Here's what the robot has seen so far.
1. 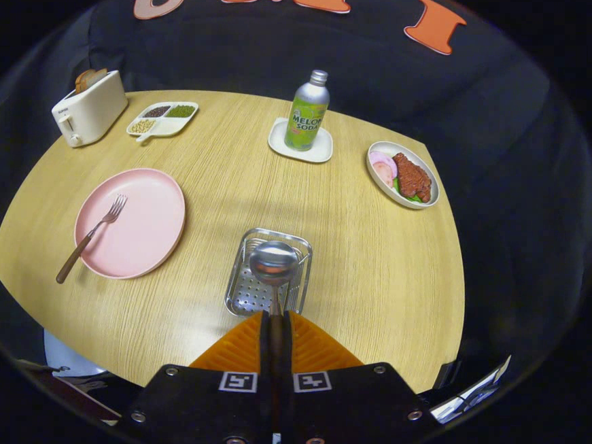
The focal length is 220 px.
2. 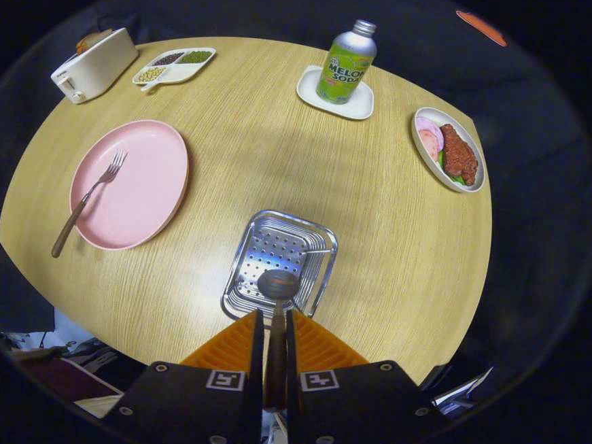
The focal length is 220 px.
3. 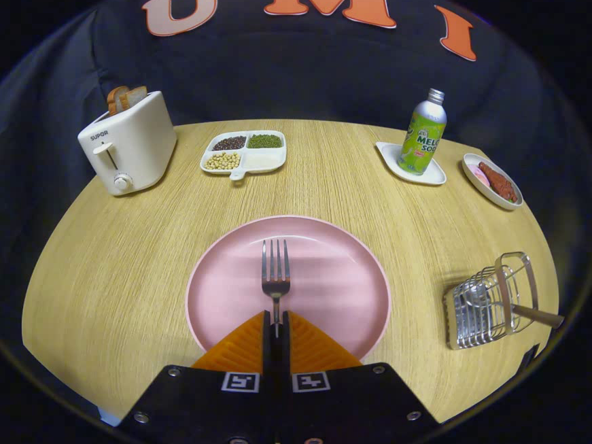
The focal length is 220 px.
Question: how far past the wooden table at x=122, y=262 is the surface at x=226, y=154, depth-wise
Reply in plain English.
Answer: The range offset of the surface at x=226, y=154 beyond the wooden table at x=122, y=262 is 15.2 cm.

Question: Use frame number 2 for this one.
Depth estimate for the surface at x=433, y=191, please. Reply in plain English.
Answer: The surface at x=433, y=191 has a depth from the camera of 32.1 cm.

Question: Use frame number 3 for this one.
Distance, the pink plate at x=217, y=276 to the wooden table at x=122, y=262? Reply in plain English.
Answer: The 3D distance between the pink plate at x=217, y=276 and the wooden table at x=122, y=262 comes to 14.9 cm.

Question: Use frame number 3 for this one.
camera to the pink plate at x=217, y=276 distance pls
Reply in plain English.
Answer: The camera is separated from the pink plate at x=217, y=276 by 22.1 cm.

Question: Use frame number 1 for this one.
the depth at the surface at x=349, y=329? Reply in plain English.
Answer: Seen from the camera, the surface at x=349, y=329 lies at a depth of 27.8 cm.

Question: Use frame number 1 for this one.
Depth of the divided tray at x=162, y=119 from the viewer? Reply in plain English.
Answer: The distance between the camera and the divided tray at x=162, y=119 comes out to 38.5 cm.

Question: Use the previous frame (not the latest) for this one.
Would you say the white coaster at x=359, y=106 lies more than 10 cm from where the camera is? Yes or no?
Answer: Yes

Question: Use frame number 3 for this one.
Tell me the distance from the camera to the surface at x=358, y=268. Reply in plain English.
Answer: The range from the camera to the surface at x=358, y=268 is 23.7 cm.

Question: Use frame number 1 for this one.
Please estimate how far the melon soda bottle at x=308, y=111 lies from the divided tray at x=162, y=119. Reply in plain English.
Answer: The direct distance between the melon soda bottle at x=308, y=111 and the divided tray at x=162, y=119 works out to 32.8 cm.

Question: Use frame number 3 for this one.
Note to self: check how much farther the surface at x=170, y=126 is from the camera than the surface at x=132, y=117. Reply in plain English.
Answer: The range offset of the surface at x=170, y=126 beyond the surface at x=132, y=117 is 16.3 cm.

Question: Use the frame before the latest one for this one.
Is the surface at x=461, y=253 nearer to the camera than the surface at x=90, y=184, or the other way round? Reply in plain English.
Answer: When the surface at x=90, y=184 and the surface at x=461, y=253 are compared by distance to the camera, the closer is the surface at x=90, y=184.

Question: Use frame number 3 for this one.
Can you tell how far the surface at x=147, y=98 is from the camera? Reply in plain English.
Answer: The surface at x=147, y=98 has a depth from the camera of 27.6 cm.

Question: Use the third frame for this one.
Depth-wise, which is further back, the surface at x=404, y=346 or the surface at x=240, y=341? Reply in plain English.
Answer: Measured from the camera, the farther of the surface at x=404, y=346 and the surface at x=240, y=341 is the surface at x=404, y=346.

